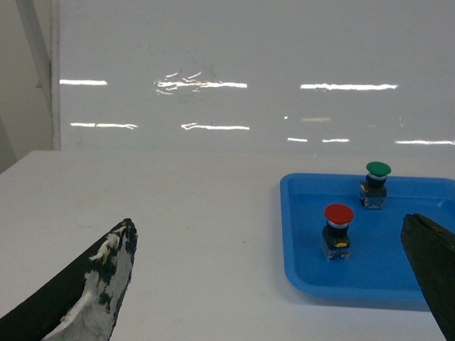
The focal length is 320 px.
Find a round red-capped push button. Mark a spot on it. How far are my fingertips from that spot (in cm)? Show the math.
Where the fingertips would meet: at (270, 229), depth: about 10.0 cm
Round red-capped push button: at (338, 214), depth: about 42.7 cm
Forward = object depth - fingertip depth = 42.7 - 10.0 = 32.7 cm
Right of the fingertips: about 11.9 cm
Down from the fingertips: about 5.4 cm
Total distance = sqrt(forward^2 + right^2 + down^2) = sqrt(32.7^2 + 11.9^2 + 5.4^2) = 35.2 cm
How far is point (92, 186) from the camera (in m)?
0.63
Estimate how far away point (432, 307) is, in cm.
9.2
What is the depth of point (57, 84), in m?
0.74
